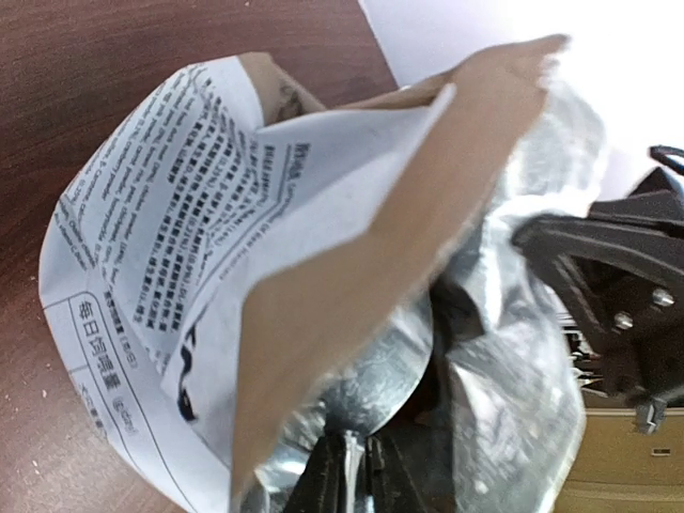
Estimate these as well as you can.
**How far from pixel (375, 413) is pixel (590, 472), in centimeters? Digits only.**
289.7

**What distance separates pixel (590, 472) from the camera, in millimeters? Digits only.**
1916

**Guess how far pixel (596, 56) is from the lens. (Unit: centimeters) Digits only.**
38.9

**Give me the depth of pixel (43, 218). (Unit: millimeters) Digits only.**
178

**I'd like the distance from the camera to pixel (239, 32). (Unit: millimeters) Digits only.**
309

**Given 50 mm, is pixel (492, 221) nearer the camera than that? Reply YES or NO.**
NO

